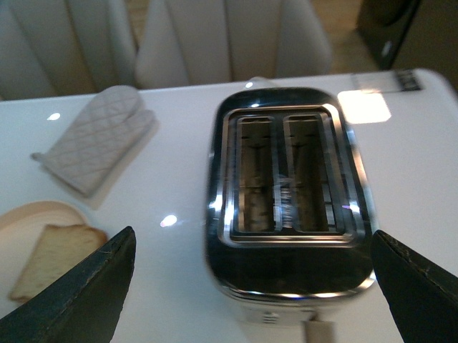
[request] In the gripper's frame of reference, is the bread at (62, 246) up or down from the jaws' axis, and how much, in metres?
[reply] down by 0.228 m
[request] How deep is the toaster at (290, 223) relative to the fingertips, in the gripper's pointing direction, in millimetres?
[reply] 118 mm
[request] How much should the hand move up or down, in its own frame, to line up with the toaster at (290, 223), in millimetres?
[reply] down by 91 mm
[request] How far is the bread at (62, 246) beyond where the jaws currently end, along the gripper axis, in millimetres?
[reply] 227 mm
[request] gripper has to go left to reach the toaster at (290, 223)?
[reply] no
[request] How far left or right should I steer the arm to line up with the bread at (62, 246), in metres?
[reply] left by 0.251 m
